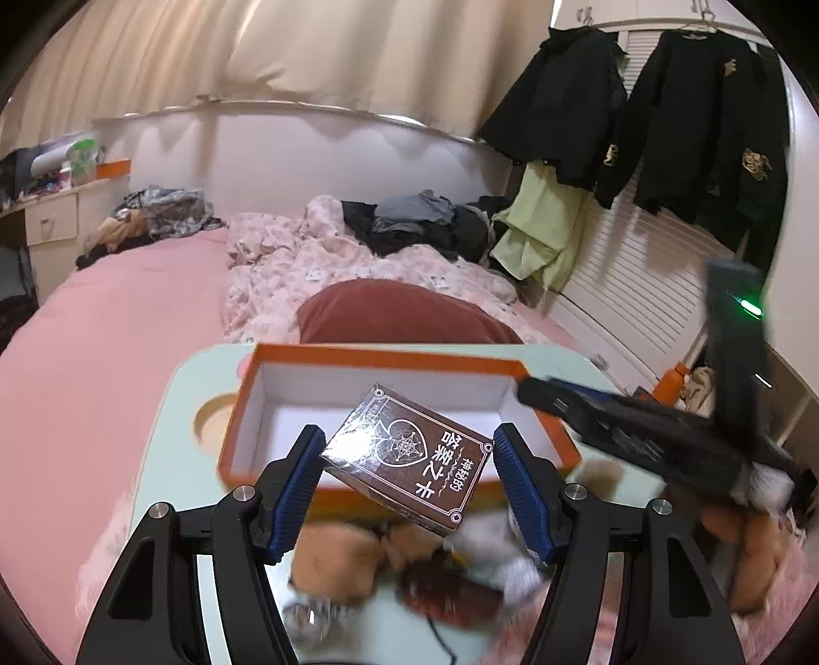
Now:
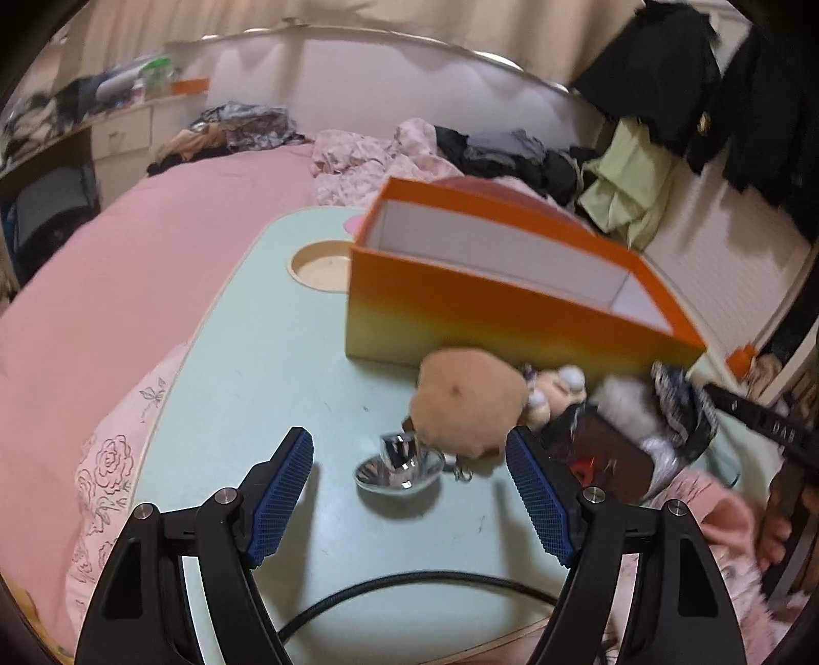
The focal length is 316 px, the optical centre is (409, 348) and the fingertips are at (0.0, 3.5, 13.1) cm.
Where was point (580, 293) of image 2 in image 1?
[462, 406]
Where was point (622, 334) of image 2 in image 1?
[474, 486]
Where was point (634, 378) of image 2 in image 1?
[496, 508]
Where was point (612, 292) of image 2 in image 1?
[497, 398]
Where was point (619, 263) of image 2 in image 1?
[498, 373]
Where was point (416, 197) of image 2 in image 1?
[289, 357]
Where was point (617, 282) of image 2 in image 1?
[499, 389]
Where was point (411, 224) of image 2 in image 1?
[288, 380]
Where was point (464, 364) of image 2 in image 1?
[322, 542]
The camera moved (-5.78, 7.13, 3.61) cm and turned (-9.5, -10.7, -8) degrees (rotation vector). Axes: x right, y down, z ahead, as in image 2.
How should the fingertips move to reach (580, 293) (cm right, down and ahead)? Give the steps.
Same point in image 1: (462, 406)
Lens distortion: too large to triangulate
Estimated depth ≈ 27.0 cm
Right of the camera ≈ 16.6 cm
Down from the camera ≈ -5.3 cm
Offset = (right, down, depth) - fingertips = (16.6, -5.3, 27.0) - (0.0, 3.5, 13.1) = (16.6, -8.8, 13.9) cm
Between the fingers? no
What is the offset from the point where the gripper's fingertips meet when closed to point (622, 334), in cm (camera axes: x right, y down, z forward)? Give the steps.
Same point in image 1: (474, 486)
Lens distortion: too large to triangulate
Estimated depth ≈ 14.4 cm
Right of the camera ≈ 11.6 cm
Down from the camera ≈ -0.8 cm
Offset = (right, down, depth) - fingertips = (11.6, -0.8, 14.4) - (0.0, 3.5, 13.1) = (11.6, -4.3, 1.3) cm
Between the fingers? no
